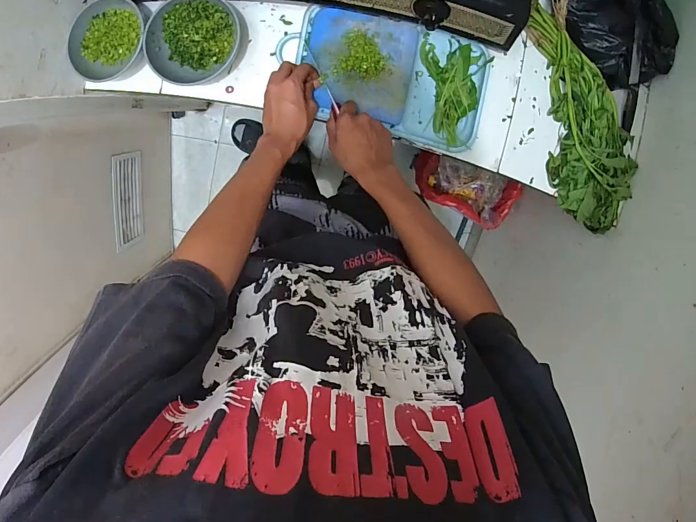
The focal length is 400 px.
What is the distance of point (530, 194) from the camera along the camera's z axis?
3.550 ft

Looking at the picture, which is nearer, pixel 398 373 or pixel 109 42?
pixel 398 373

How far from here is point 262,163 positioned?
475 millimetres

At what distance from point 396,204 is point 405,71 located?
24.7 centimetres

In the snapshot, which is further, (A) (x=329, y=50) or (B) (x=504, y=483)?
(A) (x=329, y=50)

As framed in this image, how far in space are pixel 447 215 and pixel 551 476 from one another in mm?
1335

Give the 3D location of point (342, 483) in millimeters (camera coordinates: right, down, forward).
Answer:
(2, 127, 206)

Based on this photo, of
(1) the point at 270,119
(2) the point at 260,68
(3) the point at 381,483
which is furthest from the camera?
(2) the point at 260,68

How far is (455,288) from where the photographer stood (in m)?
0.428

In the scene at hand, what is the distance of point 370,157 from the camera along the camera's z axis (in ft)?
1.757

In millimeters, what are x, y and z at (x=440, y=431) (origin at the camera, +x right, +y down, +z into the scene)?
(71, 119, 263)

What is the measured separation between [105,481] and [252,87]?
60.4 cm

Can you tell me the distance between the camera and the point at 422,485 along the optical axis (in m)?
0.215

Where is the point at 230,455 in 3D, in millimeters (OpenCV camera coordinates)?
(-65, 114, 205)

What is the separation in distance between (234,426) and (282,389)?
1.82 inches

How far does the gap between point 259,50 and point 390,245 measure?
15.36 inches

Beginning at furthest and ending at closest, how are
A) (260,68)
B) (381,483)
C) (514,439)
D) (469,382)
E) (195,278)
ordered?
(260,68), (195,278), (469,382), (514,439), (381,483)

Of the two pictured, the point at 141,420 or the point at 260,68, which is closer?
the point at 141,420

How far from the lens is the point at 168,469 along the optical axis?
0.615 feet

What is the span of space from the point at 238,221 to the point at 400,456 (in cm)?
28.4

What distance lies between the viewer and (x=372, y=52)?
56.4 cm

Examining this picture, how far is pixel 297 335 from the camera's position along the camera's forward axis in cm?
30.7

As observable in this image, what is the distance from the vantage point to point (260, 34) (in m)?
0.580
